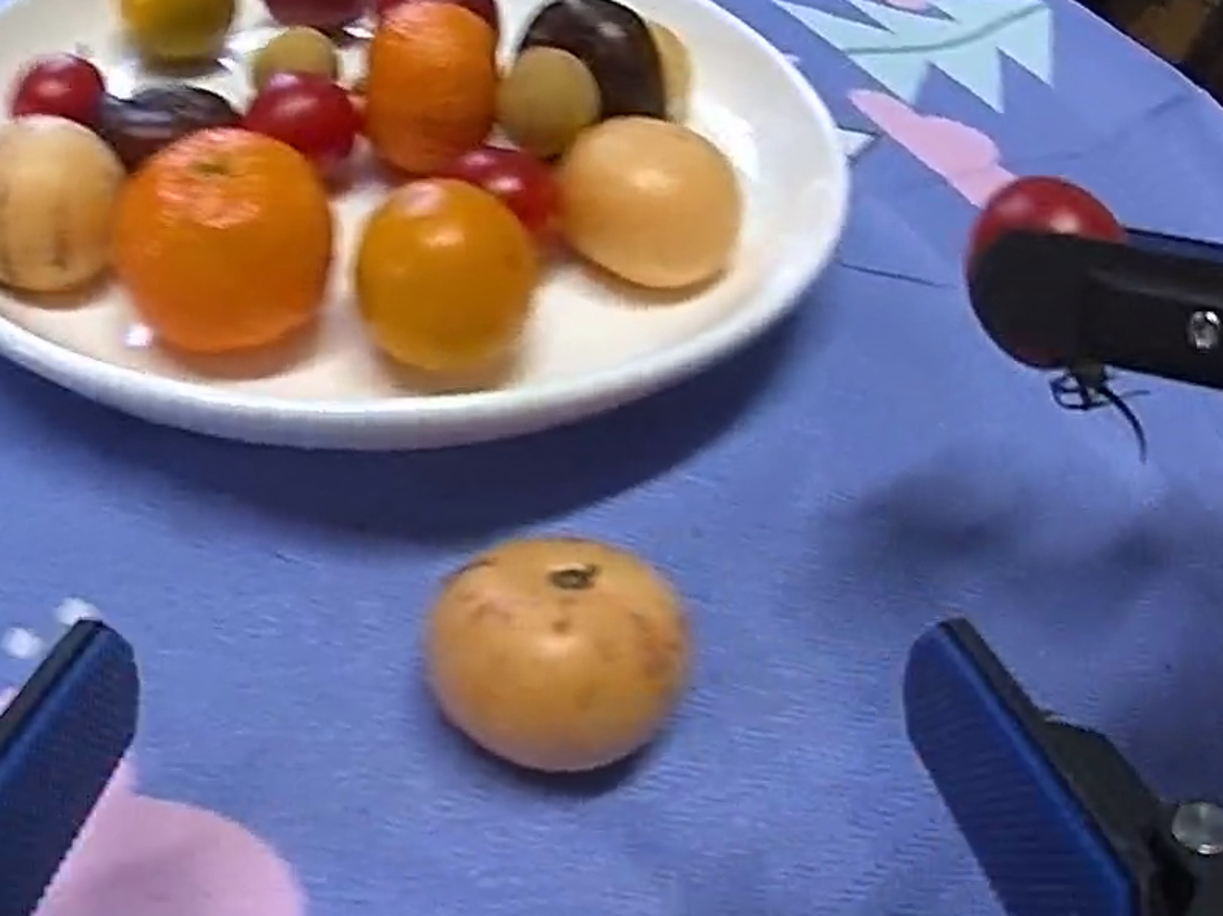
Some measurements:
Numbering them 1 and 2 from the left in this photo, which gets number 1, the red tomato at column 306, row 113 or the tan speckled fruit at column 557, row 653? the red tomato
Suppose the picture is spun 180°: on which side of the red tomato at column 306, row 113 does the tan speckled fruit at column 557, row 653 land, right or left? left
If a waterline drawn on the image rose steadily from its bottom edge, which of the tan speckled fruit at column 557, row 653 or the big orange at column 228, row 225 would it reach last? the big orange
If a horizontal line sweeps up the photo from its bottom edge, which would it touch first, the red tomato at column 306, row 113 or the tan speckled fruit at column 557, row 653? the tan speckled fruit
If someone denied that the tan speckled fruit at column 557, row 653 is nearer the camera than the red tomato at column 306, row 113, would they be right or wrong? wrong
